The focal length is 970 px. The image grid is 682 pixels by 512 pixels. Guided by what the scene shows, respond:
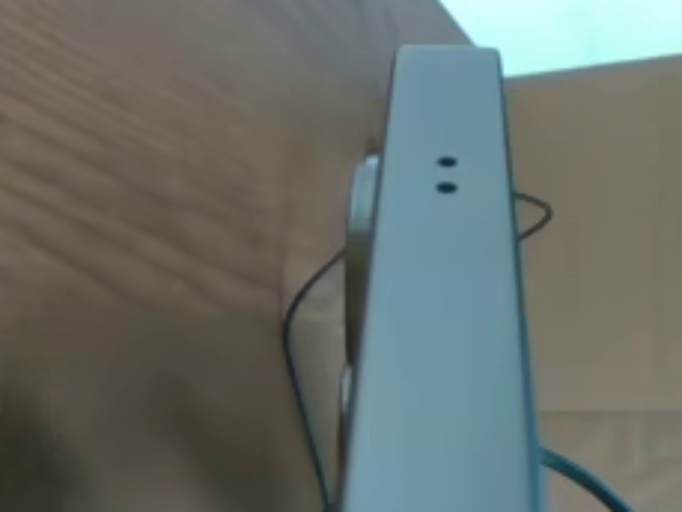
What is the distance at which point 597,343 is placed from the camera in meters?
1.111

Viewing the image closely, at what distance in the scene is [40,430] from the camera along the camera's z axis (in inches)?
16.51

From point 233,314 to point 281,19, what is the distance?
207 mm

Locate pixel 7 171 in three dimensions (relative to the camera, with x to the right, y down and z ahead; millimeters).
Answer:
(-133, -34, 407)

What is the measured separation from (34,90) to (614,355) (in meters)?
0.829

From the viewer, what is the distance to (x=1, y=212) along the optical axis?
404 mm

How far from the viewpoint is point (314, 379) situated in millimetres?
669

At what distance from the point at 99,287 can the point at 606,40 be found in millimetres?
805

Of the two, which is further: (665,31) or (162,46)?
(665,31)

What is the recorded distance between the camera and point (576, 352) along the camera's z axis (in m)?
1.121

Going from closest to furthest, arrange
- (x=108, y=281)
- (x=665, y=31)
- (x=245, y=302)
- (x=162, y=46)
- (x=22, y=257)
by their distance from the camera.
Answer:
1. (x=22, y=257)
2. (x=108, y=281)
3. (x=162, y=46)
4. (x=245, y=302)
5. (x=665, y=31)

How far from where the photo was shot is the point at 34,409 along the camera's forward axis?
0.416 meters

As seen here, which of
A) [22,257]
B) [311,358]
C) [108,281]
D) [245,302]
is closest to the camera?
[22,257]

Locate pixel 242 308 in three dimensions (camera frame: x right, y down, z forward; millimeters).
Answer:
(-56, 30, 582)

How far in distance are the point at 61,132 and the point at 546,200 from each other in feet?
2.677

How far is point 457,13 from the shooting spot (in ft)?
3.374

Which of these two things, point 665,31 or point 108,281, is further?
point 665,31

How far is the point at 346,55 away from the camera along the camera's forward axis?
29.61 inches

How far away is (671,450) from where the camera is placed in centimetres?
105.2

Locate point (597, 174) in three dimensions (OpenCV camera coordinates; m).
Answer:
(0.310, -0.099, 1.142)

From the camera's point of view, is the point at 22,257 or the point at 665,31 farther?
the point at 665,31

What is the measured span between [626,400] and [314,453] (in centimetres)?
55.0

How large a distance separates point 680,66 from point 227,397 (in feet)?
2.575
